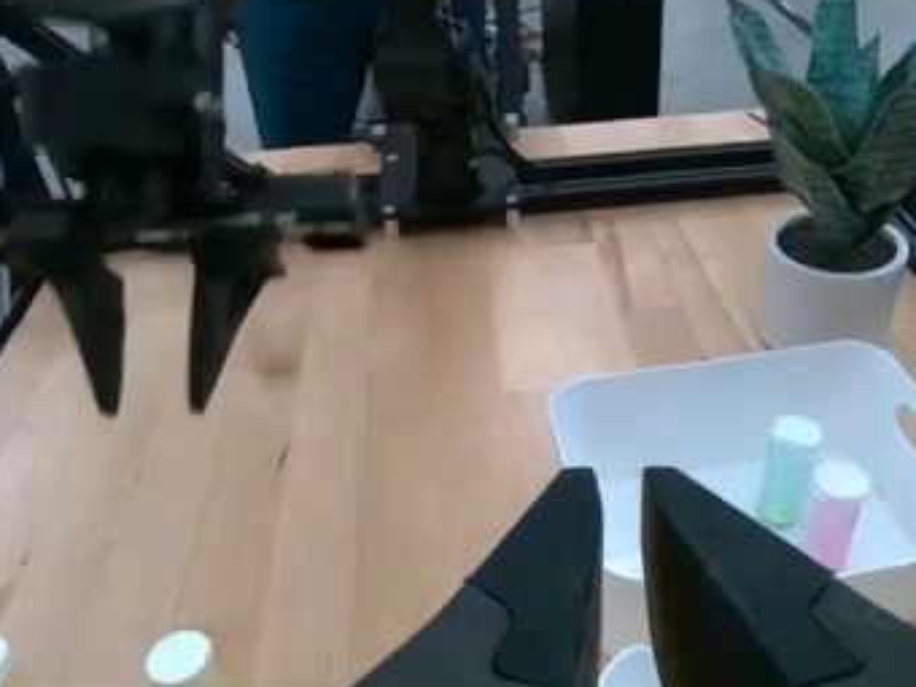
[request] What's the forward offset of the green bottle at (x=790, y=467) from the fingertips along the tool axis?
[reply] about 12.3 inches
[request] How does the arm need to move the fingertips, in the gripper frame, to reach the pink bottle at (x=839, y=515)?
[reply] right: 5.3 inches, down: 6.7 inches, forward: 11.1 inches
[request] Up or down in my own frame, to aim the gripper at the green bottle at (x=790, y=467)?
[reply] down
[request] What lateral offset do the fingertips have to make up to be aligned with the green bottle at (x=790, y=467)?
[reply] right: 4.6 inches
